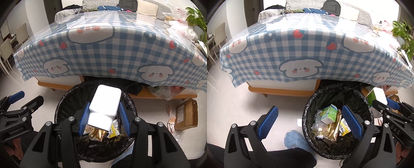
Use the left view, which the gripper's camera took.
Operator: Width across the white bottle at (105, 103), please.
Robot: 3.9 centimetres
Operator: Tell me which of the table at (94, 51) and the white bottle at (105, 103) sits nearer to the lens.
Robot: the white bottle
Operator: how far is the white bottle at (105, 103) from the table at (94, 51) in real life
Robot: 12.8 centimetres
